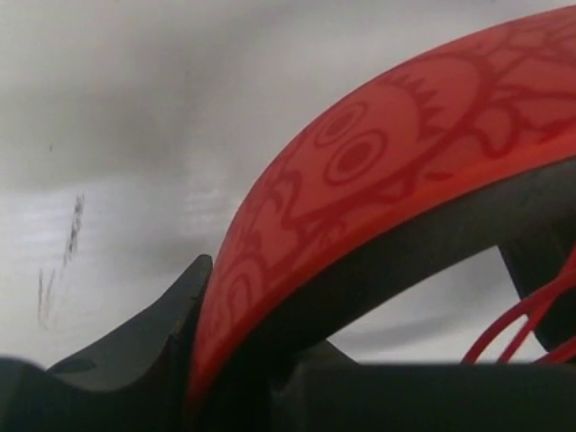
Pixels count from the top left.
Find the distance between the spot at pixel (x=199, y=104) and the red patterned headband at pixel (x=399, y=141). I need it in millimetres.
~110 millimetres
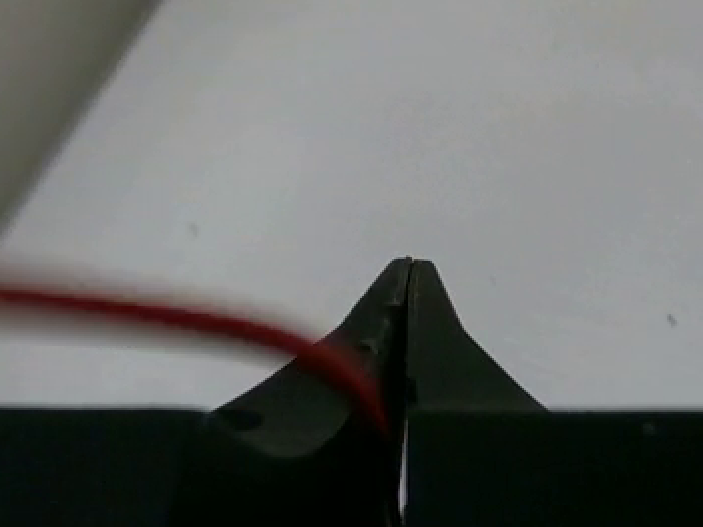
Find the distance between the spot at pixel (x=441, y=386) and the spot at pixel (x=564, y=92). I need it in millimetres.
~304 millimetres
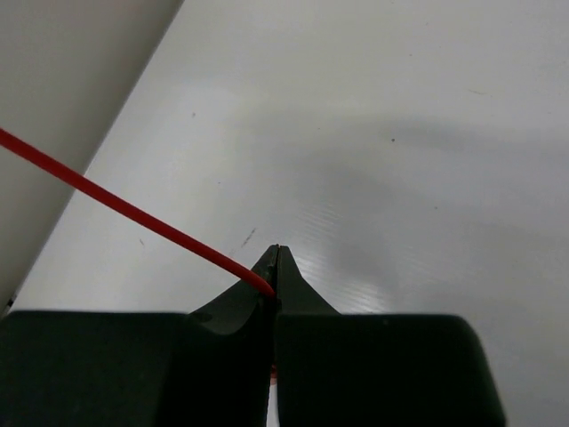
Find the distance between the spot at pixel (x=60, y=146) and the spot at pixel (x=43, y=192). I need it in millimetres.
~74 millimetres
